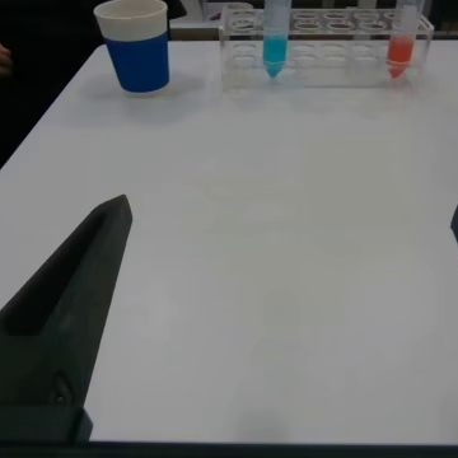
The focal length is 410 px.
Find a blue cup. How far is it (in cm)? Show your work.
Position in the image: (131, 19)
Edges: (107, 47), (167, 45)
Span in pixels = sqrt((167 - 107)**2 + (47 - 45)**2) = 60 px
Physical span ~ 6.4 cm
Depth = focal length * physical span / span in pixels = 410 * 6.4 / 60 = 43.7 cm
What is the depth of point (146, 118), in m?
0.45
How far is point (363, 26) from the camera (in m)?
0.50
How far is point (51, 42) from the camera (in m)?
0.78
